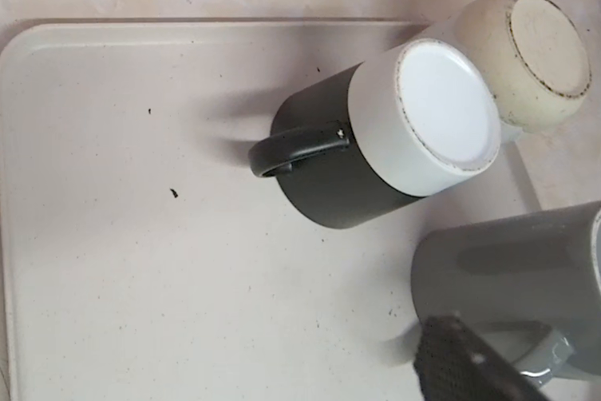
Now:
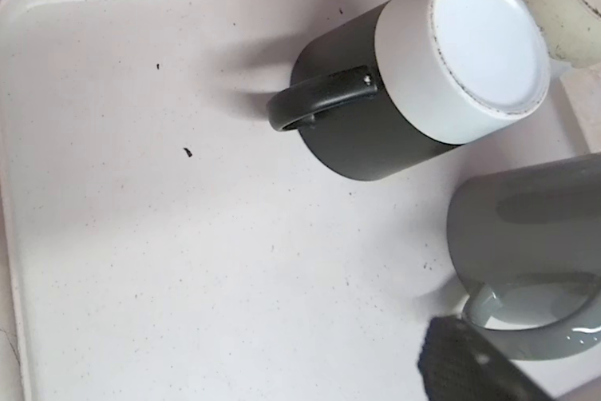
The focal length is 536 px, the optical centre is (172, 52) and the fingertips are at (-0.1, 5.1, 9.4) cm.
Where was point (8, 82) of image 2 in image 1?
[11, 118]
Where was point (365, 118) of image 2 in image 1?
[337, 169]
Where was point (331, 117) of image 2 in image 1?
[307, 167]
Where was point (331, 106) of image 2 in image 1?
[307, 156]
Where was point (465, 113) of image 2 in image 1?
[426, 167]
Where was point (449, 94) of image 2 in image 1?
[412, 150]
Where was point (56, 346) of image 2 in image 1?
[43, 372]
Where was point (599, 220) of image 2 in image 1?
[544, 273]
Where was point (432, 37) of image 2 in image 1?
[398, 98]
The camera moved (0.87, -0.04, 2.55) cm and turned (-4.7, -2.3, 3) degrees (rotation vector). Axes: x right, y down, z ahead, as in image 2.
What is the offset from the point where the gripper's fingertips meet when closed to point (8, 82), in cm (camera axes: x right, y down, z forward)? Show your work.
In image 1: (11, 118)
Lens distortion: small
With the camera's turn undone = (11, 118) rotated by (4.7, 2.3, -3) degrees = (38, 81)
Shift in x = 38 - 8 = 30 px
Pixels from centre = 38 - 172 = -134 px
Depth = (focal length * move right - pixels from centre * move ahead) / shift = (536 * 0.87 - (-134) * 2.55) / 30 = (466.32 - (-341.7)) / 30 = 808.02 / 30 = 26.9 cm
Right of the camera = (x - centre x) * depth / focal length = (8 - 172) * 26.9 / 536 = -8.2 cm
Down from the camera = (y - centre y) * depth / focal length = (82 - 52) * 26.9 / 536 = 1.5 cm
Offset = (right, down, depth) - fingertips = (-8.2, 1.5, 26.9) - (-0.1, 5.1, 9.4) = (-8.1, -3.6, 17.5) cm
Is that point where the fingertips would close? no
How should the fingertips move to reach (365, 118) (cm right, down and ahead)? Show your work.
In image 1: (337, 169)
Lens distortion: small
With the camera's turn undone = (337, 169) rotated by (4.7, 2.3, -3) degrees = (363, 116)
Shift in x = 363 - 365 = -2 px, too small to triangulate
Estimated depth ~ 26.8 cm
Right of the camera ~ 9.7 cm
Down from the camera ~ 3.1 cm
Offset = (right, down, depth) - fingertips = (9.7, 3.1, 26.8) - (-0.1, 5.1, 9.4) = (9.8, -2.0, 17.4) cm
Is that point where the fingertips would close? no
